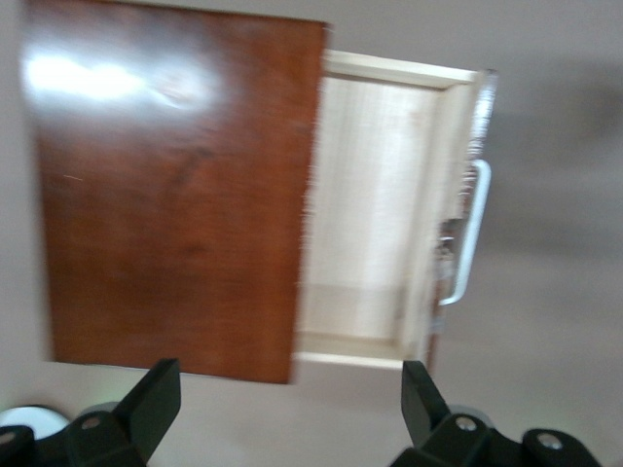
the spot at 296,350 z distance from camera ... 37.8 centimetres
the spot at 445,416 distance from viewpoint ... 11.3 centimetres
spatial distance the spot at 445,416 to the spot at 338,80 ... 36.4 centimetres
depth to the spot at 469,383 ... 62.1 centimetres
the spot at 285,447 depth value ... 65.6 centimetres
distance camera to the spot at 338,80 ... 40.1 centimetres
depth to the spot at 404,97 ... 40.6 centimetres
